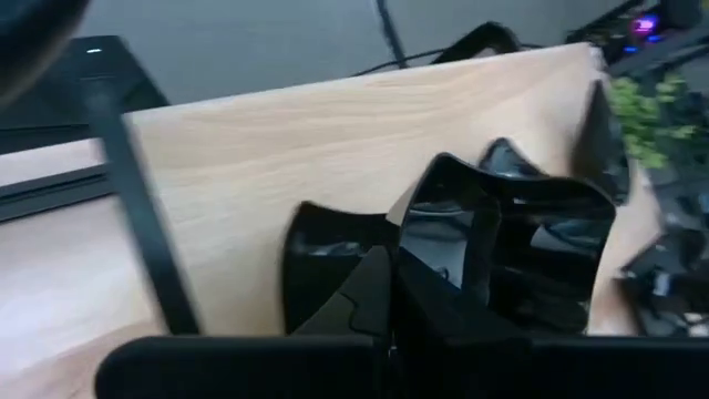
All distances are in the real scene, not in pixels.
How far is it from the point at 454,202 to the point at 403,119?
96 mm

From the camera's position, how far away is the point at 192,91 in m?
0.928

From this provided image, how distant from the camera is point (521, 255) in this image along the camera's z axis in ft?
0.432

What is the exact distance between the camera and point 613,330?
515 millimetres

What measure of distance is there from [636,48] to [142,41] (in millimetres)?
2083

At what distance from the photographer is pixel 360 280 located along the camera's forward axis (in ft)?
0.262

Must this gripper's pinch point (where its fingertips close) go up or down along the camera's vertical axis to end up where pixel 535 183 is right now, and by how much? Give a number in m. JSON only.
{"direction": "up", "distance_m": 0.026}

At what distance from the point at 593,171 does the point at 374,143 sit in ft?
0.622

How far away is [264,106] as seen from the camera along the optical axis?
170 millimetres

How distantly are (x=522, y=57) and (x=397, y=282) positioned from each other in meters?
0.260

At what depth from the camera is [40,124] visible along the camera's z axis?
0.255 m

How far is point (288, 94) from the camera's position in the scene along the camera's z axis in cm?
17.7

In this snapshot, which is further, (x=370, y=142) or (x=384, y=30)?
(x=384, y=30)

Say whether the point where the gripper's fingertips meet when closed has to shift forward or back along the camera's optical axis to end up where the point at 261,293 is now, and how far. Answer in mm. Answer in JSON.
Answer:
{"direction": "forward", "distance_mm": 46}

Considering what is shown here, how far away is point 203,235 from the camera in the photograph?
14.9 cm

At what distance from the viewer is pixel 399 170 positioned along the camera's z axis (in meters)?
0.203

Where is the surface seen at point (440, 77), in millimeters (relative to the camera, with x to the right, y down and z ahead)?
(54, -81, 230)

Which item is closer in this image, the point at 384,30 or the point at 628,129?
the point at 628,129

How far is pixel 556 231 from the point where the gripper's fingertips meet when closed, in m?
0.067

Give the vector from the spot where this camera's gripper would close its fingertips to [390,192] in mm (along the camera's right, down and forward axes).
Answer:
(8, -25, 88)

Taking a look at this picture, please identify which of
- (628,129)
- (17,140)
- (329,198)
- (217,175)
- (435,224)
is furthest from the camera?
(628,129)

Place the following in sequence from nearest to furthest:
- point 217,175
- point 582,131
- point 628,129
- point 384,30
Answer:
point 217,175
point 582,131
point 628,129
point 384,30

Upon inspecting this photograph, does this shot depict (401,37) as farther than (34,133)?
Yes

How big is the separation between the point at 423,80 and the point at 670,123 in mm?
303

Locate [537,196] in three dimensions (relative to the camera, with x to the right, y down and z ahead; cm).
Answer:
(6.6, -0.2, 13.1)

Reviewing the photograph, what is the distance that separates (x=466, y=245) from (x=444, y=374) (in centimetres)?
7.5

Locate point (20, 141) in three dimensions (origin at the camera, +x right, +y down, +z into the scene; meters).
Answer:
(-0.229, -0.042, 0.243)
